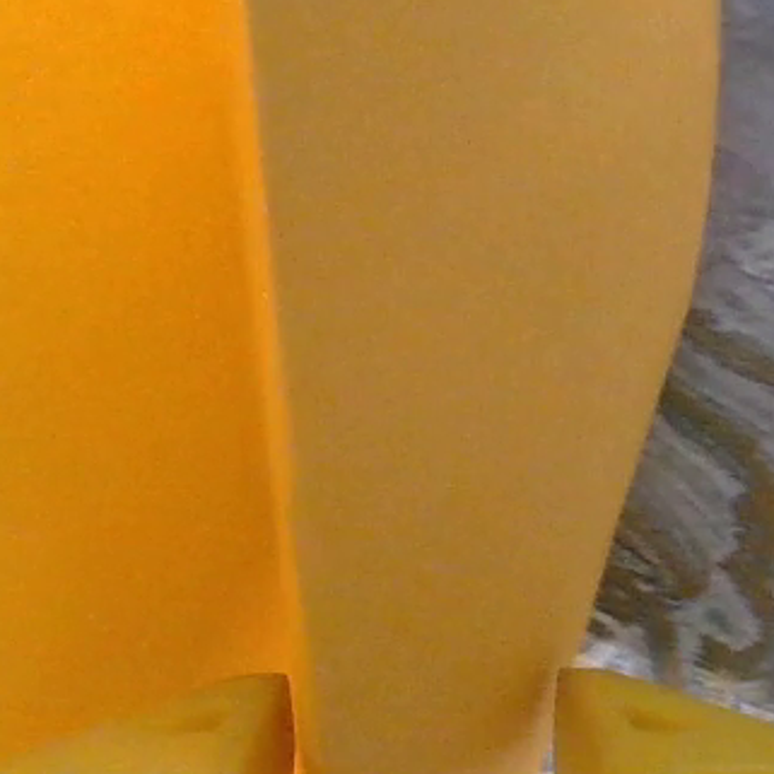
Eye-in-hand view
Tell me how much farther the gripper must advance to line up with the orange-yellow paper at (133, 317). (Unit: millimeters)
31 millimetres

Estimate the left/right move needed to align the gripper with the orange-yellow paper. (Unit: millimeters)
Left by 33 millimetres

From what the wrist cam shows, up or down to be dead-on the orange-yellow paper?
Up

